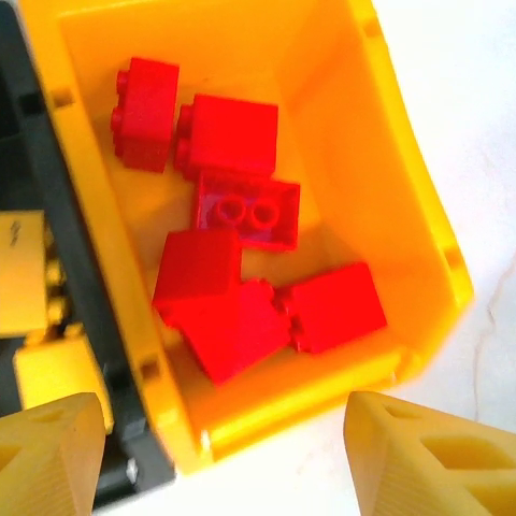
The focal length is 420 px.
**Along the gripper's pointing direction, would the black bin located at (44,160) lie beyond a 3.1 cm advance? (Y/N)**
Y.

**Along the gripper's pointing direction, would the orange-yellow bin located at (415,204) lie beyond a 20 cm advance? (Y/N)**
N.

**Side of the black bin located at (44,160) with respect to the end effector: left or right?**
Left.

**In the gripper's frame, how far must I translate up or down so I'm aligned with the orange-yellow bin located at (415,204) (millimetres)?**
Up: 23 mm.

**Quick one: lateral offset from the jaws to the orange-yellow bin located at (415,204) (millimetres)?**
Right: 70 mm.

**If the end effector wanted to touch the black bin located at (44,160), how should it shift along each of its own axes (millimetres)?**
Left: 54 mm, then up: 43 mm, then forward: 58 mm.

